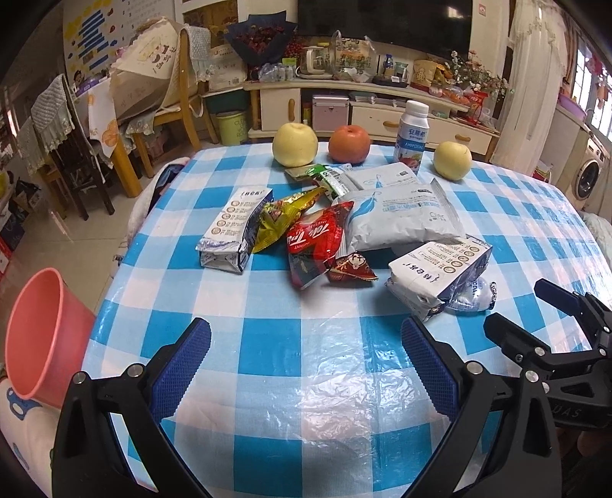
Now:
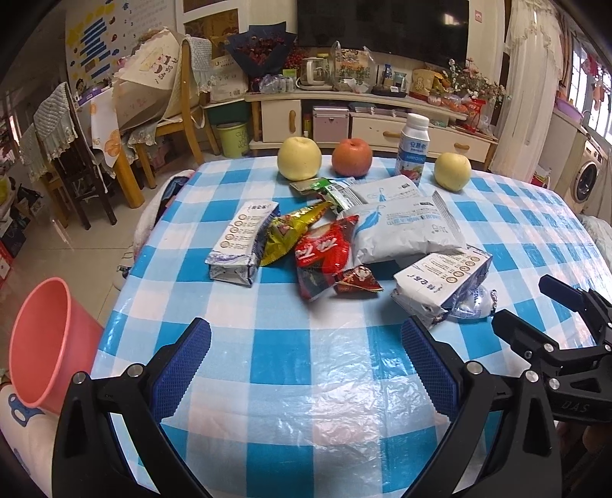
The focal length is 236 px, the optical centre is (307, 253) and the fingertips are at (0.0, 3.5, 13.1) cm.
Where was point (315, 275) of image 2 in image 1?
[306, 262]
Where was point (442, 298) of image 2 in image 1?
[439, 289]
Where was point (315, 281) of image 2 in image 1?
[306, 268]
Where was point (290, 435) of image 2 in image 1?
[279, 429]
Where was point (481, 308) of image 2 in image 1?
[480, 301]
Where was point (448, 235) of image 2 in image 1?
[446, 223]
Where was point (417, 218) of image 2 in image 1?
[414, 205]
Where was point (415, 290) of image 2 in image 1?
[411, 280]
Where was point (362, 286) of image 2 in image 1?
[356, 275]
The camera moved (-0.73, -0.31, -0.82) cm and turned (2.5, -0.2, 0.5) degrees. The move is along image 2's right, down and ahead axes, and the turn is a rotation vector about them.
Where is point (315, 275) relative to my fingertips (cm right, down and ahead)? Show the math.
Match in image 1: (306, 262)
Lens distortion: small
Without the rotation = (306, 262) rotated by (-2.5, 0.2, -0.5) degrees = (307, 272)
Parallax in x = 307 − 315 = -8 px, too small to triangulate
Depth by eye ≈ 20.8 cm
Right of the camera = (x − centre x) × depth / focal length = (315 − 307) × 20.8 / 236 = 0.7 cm
Down from the camera = (y − centre y) × depth / focal length = (275 − 253) × 20.8 / 236 = 1.9 cm
From the fingertips = (right, down, depth) − fingertips = (0.7, 1.9, 20.8) − (0.0, 3.5, 13.1) = (0.7, -1.6, 7.7) cm
Between the fingers? no
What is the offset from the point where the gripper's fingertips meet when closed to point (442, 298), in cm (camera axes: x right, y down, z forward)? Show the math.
Match in image 1: (439, 289)
Lens distortion: too large to triangulate
Depth by eye ≈ 16.4 cm
Right of the camera ≈ 10.8 cm
Down from the camera ≈ 3.6 cm
From the fingertips = (right, down, depth) − fingertips = (10.8, 3.6, 16.4) − (0.0, 3.5, 13.1) = (10.8, 0.1, 3.3) cm
Between the fingers? no
